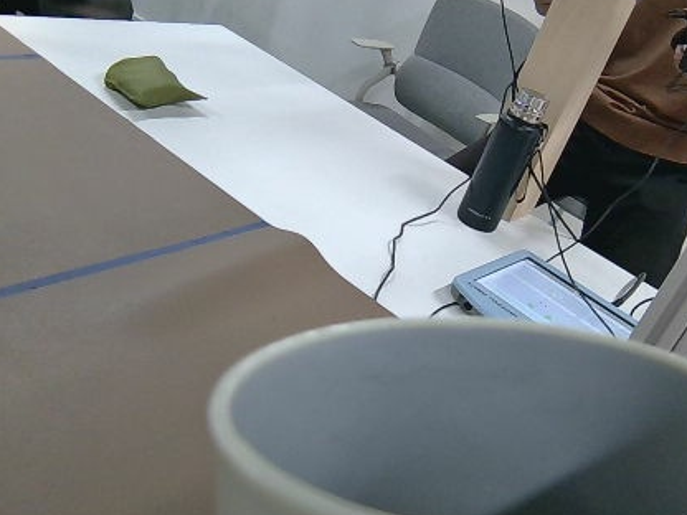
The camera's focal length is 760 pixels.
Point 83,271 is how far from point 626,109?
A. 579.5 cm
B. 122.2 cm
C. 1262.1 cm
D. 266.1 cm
B

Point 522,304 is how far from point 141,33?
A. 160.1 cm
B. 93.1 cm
B

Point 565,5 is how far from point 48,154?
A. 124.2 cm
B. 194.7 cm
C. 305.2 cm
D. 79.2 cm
D

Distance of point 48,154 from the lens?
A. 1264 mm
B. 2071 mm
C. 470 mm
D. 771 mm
D

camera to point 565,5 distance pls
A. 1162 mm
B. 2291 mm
A

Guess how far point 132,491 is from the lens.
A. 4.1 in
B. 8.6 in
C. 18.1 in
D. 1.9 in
C

